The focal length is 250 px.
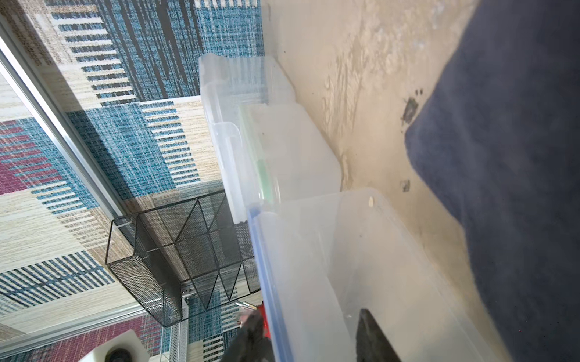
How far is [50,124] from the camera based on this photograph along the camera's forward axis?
47.7 cm

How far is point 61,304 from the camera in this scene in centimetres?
80.2

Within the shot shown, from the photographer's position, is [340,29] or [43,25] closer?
[340,29]

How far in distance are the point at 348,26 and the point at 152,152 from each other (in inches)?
21.99

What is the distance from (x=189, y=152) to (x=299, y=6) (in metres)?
0.460

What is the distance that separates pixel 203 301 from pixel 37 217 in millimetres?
517

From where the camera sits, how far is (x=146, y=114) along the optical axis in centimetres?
54.5

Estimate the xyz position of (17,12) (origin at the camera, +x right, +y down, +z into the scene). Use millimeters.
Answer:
(-405, -235, 410)

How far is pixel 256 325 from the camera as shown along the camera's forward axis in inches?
3.38

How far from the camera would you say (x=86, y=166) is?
1.760ft

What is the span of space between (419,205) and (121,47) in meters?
0.546

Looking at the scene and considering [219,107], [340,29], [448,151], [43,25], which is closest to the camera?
[448,151]

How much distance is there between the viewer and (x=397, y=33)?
0.125 metres

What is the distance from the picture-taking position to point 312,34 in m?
0.232

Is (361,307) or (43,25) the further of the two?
(43,25)

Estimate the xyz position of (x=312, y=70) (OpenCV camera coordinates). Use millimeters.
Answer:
(24, -104, 253)

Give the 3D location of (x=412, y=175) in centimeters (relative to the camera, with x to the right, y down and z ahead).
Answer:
(6.8, -0.3, 13.2)

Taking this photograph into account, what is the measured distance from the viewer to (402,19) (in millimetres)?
119

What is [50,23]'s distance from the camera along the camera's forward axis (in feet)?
1.399

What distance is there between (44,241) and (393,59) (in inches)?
33.70

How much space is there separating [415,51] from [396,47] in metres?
0.015

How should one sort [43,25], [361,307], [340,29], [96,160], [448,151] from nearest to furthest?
[448,151]
[361,307]
[340,29]
[43,25]
[96,160]

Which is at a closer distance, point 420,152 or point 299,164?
point 420,152
